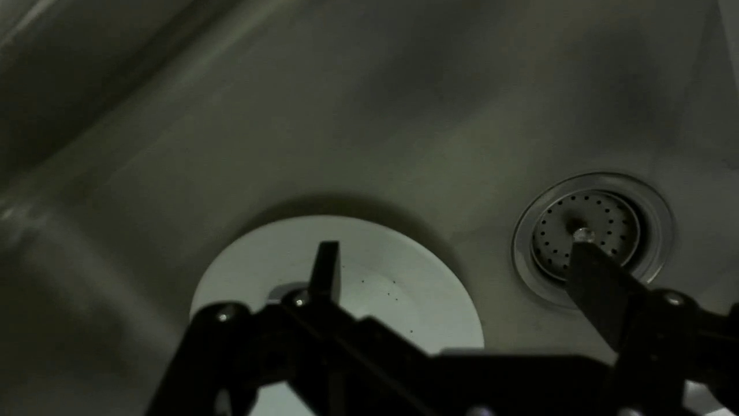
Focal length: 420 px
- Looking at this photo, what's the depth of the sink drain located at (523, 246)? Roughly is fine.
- Around 32 centimetres.
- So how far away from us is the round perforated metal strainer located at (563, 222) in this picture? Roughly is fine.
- Around 32 centimetres.
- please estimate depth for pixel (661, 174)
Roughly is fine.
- Around 29 centimetres.
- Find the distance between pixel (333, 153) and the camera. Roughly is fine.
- Around 30 centimetres.
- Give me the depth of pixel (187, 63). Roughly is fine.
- Around 29 centimetres.
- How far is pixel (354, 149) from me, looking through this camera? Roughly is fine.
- Around 30 centimetres.
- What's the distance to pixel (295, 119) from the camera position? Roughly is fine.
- Around 29 centimetres.
